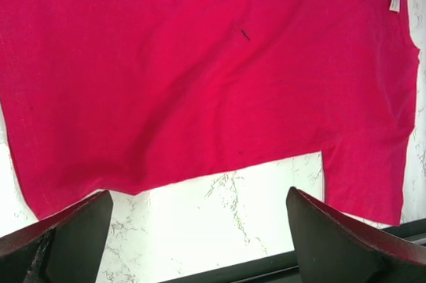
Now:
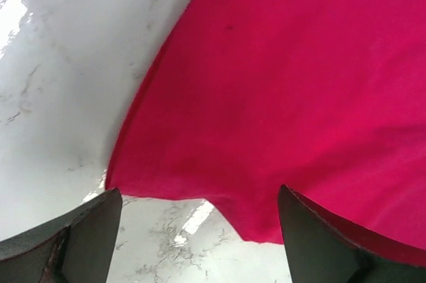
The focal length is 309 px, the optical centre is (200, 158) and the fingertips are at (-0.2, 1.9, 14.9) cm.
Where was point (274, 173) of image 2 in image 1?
[124, 149]
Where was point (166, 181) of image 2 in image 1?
[60, 193]
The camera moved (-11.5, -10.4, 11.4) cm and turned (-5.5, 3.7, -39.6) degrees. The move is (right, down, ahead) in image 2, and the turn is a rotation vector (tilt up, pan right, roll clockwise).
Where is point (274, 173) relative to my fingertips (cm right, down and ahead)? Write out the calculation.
Match in image 1: (124, 149)
Lens distortion: small
With the camera's turn undone = (124, 149) rotated by (5.5, -3.7, 39.6) degrees = (137, 66)
Shift in x = 137 - 274 = -137 px
Pixels from centre = 137 - 200 = -63 px
Depth = (focal length * move right - pixels from centre * move ahead) / shift = (309 * (-11.5) - (-63) * 11.4) / (-137) = (-3553.5 - (-718.2)) / (-137) = -2835.3 / (-137) = 20.7 cm
Right of the camera = (x - centre x) * depth / focal length = (274 - 200) * 20.7 / 309 = 5.0 cm
Down from the camera = (y - centre y) * depth / focal length = (173 - 158) * 20.7 / 309 = 1.0 cm
Offset = (right, down, depth) - fingertips = (5.0, 1.0, 20.7) - (-0.2, 1.9, 14.9) = (5.2, -0.9, 5.8) cm
Between the fingers? no
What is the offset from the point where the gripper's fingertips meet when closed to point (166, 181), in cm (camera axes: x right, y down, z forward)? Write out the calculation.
Match in image 1: (60, 193)
Lens distortion: small
With the camera's turn undone = (60, 193) rotated by (5.5, -3.7, 39.6) degrees = (56, 58)
Shift in y = 58 - 181 = -123 px
Pixels from centre = 58 - 158 = -100 px
Depth = (focal length * move down - pixels from centre * move ahead) / shift = (309 * (-10.4) - (-100) * 11.4) / (-123) = (-3213.6 - (-1140)) / (-123) = -2073.6 / (-123) = 16.9 cm
Right of the camera = (x - centre x) * depth / focal length = (166 - 200) * 16.9 / 309 = -1.9 cm
Down from the camera = (y - centre y) * depth / focal length = (181 - 158) * 16.9 / 309 = 1.3 cm
Offset = (right, down, depth) - fingertips = (-1.9, 1.3, 16.9) - (-0.2, 1.9, 14.9) = (-1.7, -0.6, 2.0) cm
Between the fingers? no
